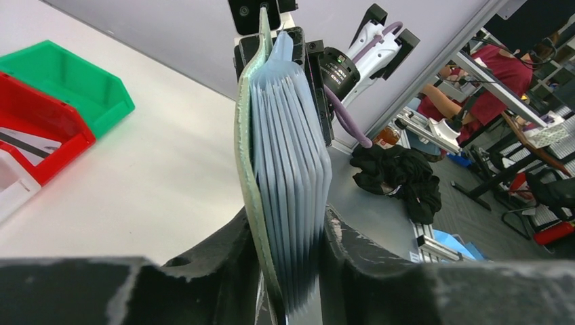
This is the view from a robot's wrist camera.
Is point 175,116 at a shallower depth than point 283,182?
No.
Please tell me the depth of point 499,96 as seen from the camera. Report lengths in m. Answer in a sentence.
Point 499,96 appears at a camera distance of 0.92 m.
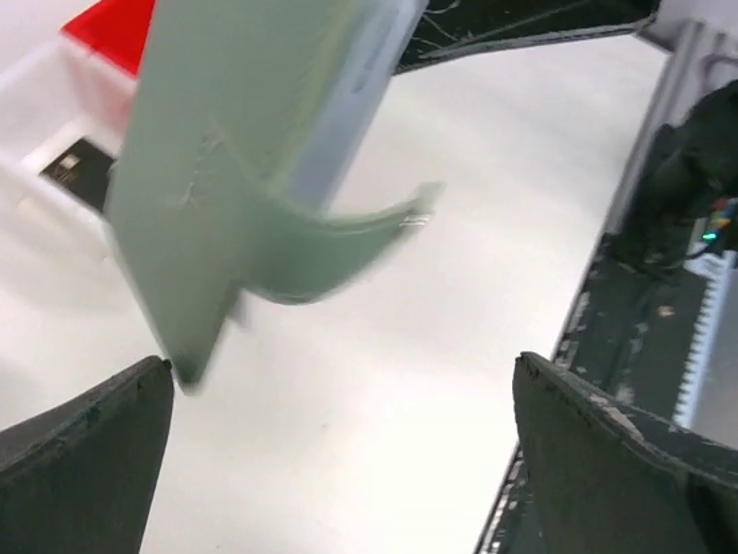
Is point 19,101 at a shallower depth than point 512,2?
No.
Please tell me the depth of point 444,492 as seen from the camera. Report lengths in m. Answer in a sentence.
Point 444,492 appears at a camera distance of 0.44 m.
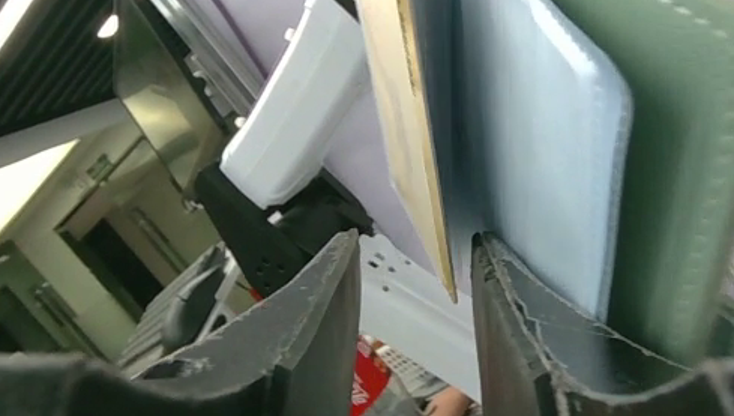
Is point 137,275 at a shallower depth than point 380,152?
No.
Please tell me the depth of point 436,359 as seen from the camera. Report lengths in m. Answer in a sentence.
Point 436,359 appears at a camera distance of 0.47 m.
